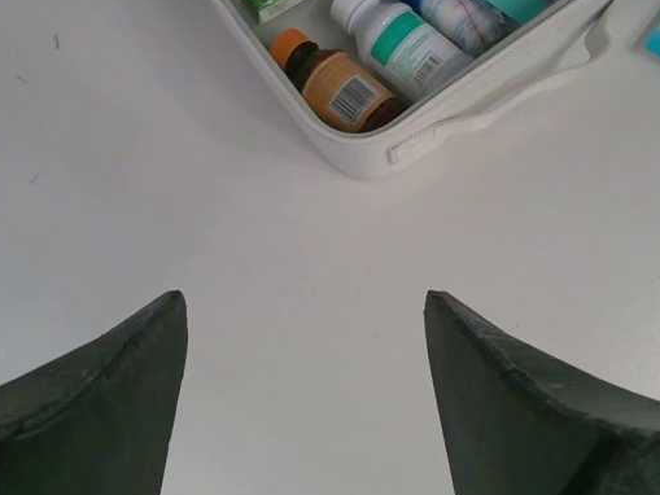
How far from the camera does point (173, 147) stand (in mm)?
420

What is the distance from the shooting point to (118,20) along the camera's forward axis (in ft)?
1.46

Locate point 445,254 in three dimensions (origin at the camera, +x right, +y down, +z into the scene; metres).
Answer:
(0.076, 0.005, 0.375)

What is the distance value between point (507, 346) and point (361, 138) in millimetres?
221

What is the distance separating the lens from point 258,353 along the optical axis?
0.39 metres

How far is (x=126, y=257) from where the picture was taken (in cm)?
41.3

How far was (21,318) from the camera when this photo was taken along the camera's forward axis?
42.1cm

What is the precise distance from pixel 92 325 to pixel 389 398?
0.22 meters

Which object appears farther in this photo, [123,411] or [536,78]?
[536,78]

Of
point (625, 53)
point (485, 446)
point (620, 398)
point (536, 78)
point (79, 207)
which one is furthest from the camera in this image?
point (79, 207)

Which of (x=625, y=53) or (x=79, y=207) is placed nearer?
(x=625, y=53)

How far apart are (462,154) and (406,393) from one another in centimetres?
16.4

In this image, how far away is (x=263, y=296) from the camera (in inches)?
15.41

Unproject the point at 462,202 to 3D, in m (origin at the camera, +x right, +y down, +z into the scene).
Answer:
(0.088, -0.030, 0.378)

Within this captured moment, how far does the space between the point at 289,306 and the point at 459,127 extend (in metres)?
0.16

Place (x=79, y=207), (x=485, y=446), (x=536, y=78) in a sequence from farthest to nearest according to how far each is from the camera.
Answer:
1. (x=79, y=207)
2. (x=536, y=78)
3. (x=485, y=446)

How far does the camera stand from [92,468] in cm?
8.5

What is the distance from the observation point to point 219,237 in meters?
0.40

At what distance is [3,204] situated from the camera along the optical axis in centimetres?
43.7

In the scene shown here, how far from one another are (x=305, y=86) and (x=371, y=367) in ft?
0.62

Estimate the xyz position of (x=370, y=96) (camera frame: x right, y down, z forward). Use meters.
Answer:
(0.025, -0.094, 0.347)

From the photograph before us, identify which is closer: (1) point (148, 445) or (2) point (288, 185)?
(1) point (148, 445)

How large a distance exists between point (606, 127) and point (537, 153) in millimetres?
46
